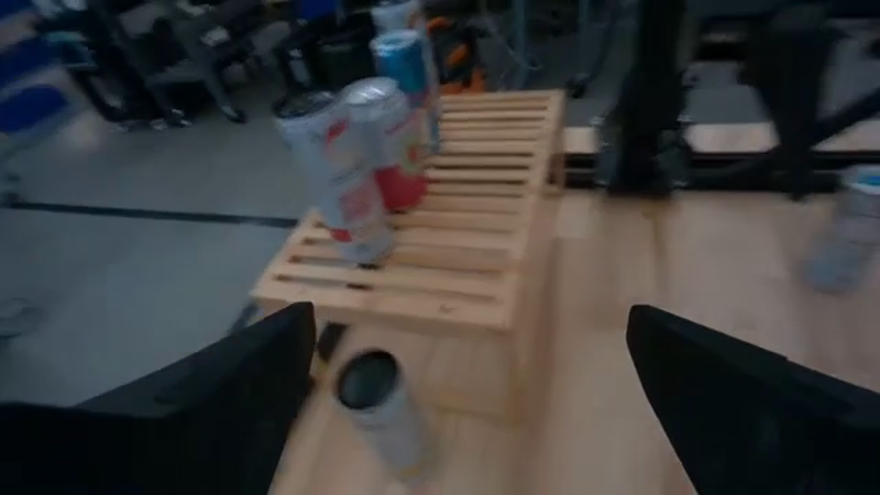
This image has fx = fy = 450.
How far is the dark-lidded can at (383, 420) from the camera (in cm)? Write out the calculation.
Physical span ≈ 4.9 cm
Endpoints: (360, 433), (417, 404)
Span in the image = √((417 - 360)² + (433 - 404)²) = 64 px
Depth = focal length · physical span / span in the image = 450 · 4.9 / 64 = 34.5 cm
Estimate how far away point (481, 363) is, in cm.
51.3
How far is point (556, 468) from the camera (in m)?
0.42
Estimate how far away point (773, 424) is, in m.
0.07
